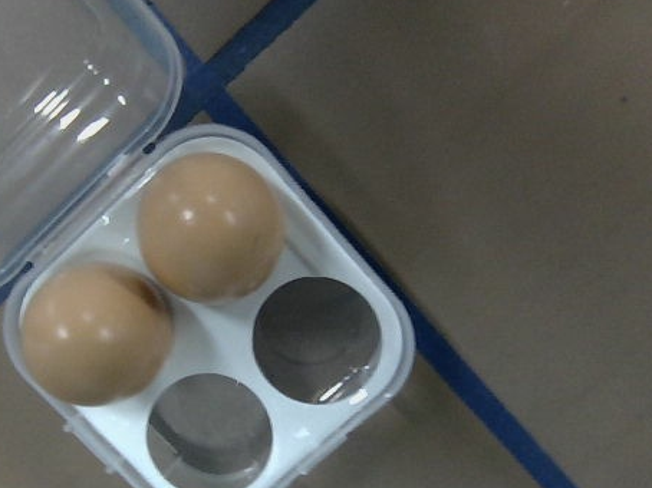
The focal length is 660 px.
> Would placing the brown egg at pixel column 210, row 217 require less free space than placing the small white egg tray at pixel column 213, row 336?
yes
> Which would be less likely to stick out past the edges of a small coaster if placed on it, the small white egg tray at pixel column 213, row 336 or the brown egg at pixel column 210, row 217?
the brown egg
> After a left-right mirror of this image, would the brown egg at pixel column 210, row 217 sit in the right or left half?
right
